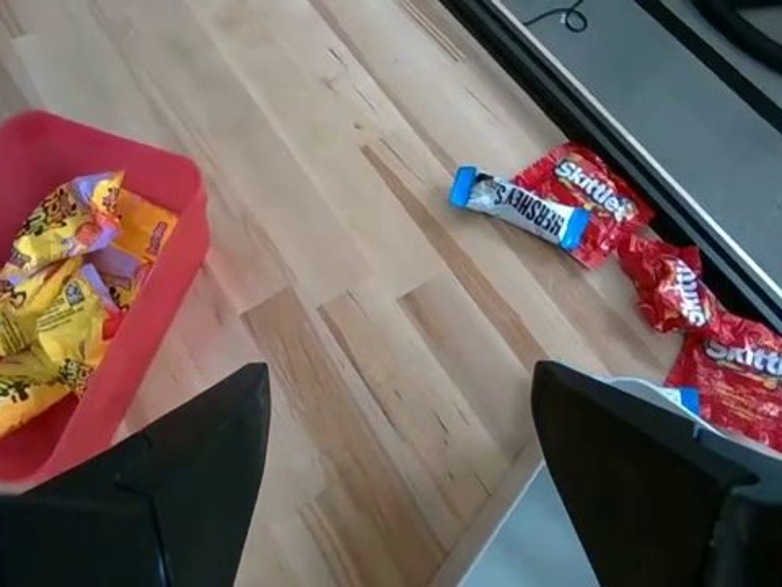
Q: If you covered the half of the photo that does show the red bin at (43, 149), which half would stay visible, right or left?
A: Right
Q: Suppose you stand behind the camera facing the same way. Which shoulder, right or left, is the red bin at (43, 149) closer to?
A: Left
